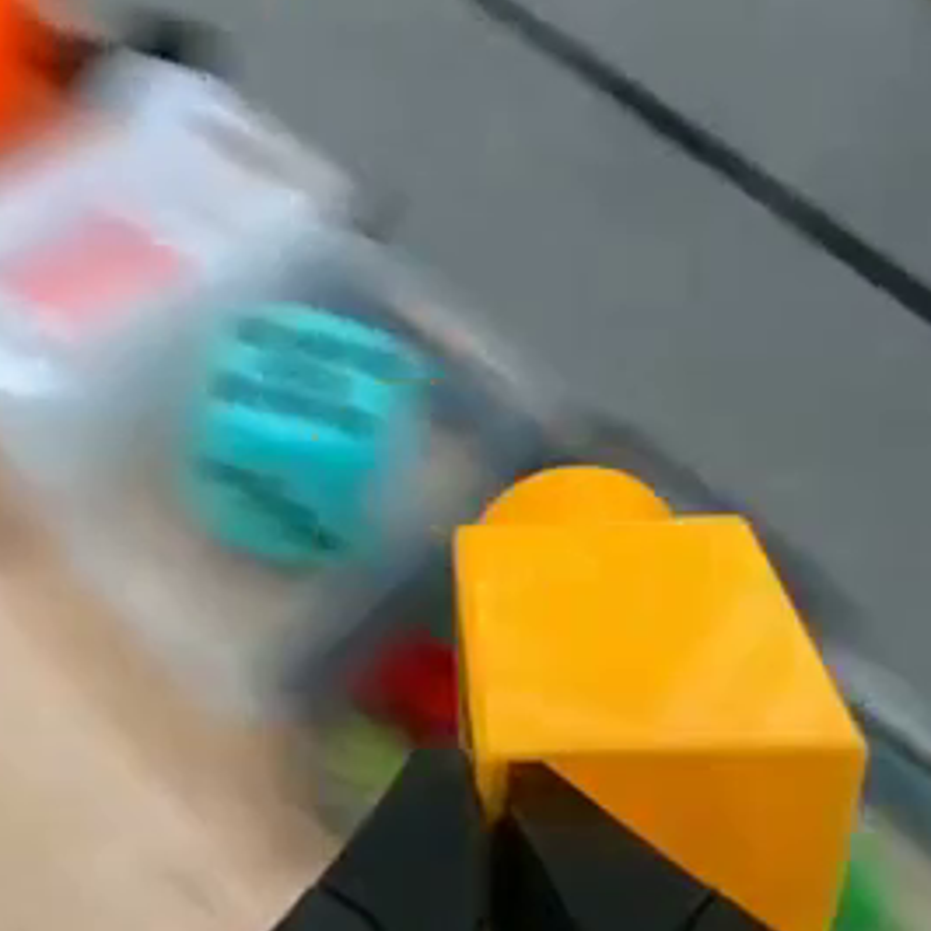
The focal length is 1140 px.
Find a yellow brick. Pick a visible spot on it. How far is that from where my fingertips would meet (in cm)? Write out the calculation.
Where the fingertips would meet: at (484, 794), depth ≈ 10.9 cm
Yellow brick: at (659, 680), depth ≈ 10.6 cm
Ahead = object depth - fingertip depth = 10.6 - 10.9 = -0.3 cm
Right of the fingertips ≈ 1.6 cm
Down from the fingertips ≈ -1.1 cm
Straight-line distance = √(ahead² + right² + down²) = √((-0.3)² + 1.6² + (-1.1)²) = 2.0 cm
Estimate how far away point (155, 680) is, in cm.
48.4
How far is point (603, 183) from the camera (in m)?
2.03
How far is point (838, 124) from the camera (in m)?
2.18
